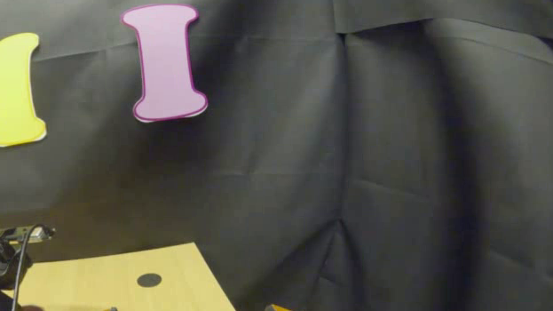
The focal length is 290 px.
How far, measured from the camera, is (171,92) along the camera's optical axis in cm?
58.6

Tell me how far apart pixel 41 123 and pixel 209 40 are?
44.5 cm

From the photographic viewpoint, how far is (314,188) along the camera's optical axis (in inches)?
30.10

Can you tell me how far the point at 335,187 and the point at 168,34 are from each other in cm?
60.8

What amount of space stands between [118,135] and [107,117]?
0.052 meters

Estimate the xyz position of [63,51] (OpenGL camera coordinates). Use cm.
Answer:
(-44.8, 29.0, -47.6)

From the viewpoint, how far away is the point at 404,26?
0.570m

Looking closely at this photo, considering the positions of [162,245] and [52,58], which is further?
[162,245]

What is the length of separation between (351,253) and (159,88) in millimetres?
671

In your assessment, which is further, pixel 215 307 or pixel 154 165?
pixel 154 165

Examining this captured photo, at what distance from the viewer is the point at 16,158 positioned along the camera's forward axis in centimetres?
44.0

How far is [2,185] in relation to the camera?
42.1 centimetres

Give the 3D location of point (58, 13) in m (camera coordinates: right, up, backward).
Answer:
(-0.471, 0.418, -0.459)

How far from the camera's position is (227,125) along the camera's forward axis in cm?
65.7

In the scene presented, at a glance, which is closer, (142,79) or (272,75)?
(142,79)

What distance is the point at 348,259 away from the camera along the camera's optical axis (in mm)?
731

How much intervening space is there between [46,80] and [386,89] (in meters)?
0.781

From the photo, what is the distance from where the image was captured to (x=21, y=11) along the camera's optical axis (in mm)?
410

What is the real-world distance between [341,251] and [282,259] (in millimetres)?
169

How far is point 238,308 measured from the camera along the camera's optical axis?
74.0cm

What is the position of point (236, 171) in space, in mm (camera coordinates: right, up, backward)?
(-95, -44, -680)
